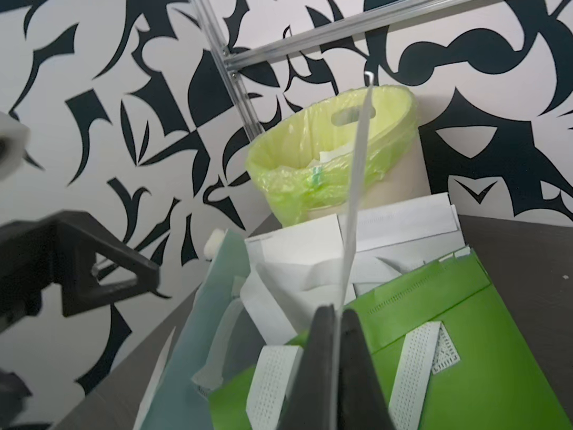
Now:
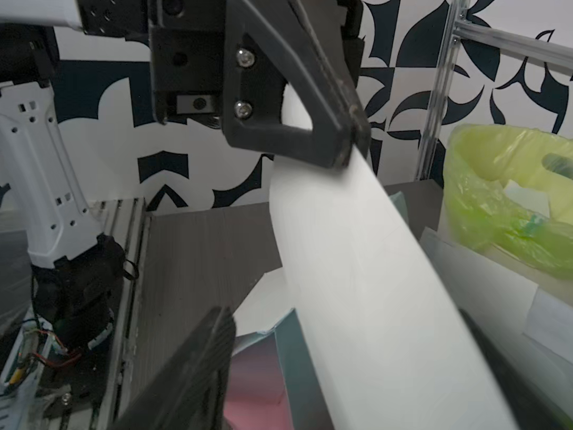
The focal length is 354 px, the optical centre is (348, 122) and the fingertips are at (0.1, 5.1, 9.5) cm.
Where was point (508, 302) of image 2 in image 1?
[320, 243]
